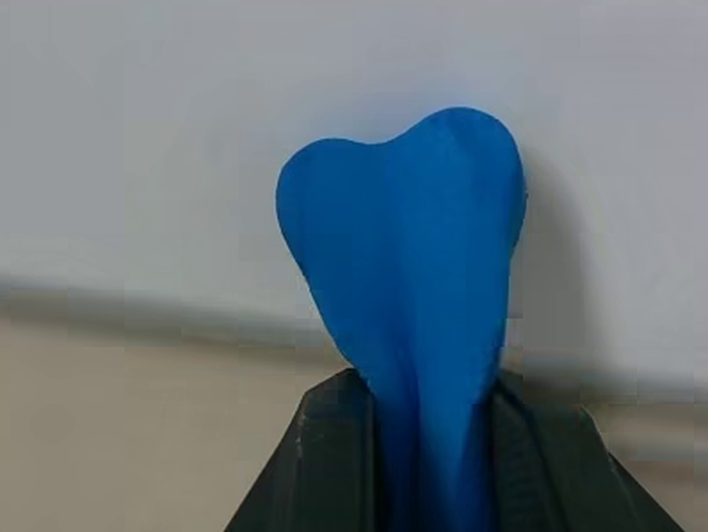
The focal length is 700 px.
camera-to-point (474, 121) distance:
9 cm
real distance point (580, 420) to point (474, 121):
4 cm
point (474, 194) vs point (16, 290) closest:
point (474, 194)
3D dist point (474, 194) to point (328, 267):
2 cm
